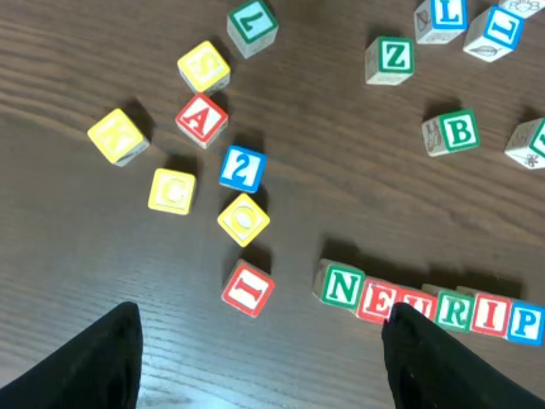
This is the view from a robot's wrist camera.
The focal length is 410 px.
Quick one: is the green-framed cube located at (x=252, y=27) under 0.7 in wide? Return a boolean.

False

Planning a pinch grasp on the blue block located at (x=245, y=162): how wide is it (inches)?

1.2 in

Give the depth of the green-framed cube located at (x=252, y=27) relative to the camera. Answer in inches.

12.5 in

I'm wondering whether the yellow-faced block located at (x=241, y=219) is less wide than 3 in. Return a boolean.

True

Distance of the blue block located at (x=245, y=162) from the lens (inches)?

12.2 in

